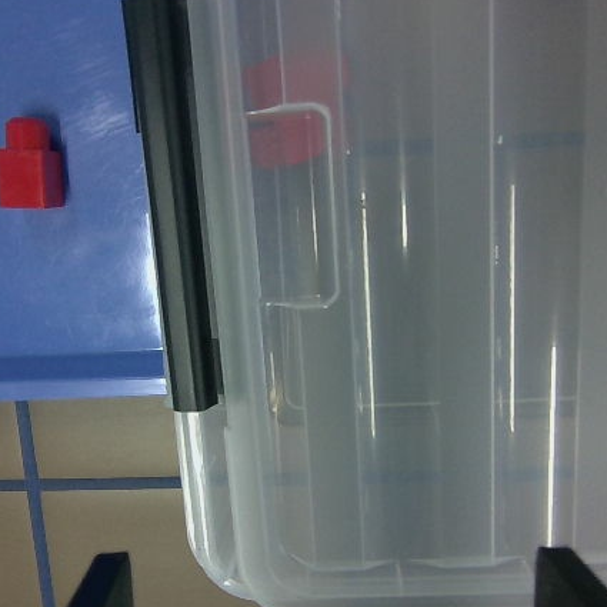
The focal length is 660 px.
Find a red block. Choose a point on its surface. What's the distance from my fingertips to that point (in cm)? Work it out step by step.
Where the fingertips would meet: pixel (329, 564), depth ≈ 16.0 cm
Red block: pixel (27, 167), depth ≈ 42.4 cm
Forward = object depth - fingertip depth = 42.4 - 16.0 = 26.4 cm
Right of the fingertips ≈ -17.3 cm
Down from the fingertips ≈ -15.9 cm
Distance = sqrt(forward^2 + right^2 + down^2) = sqrt(26.4^2 + (-17.3)^2 + (-15.9)^2) = 35.3 cm
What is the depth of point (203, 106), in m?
0.275
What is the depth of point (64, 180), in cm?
45.4
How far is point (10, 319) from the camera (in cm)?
47.8
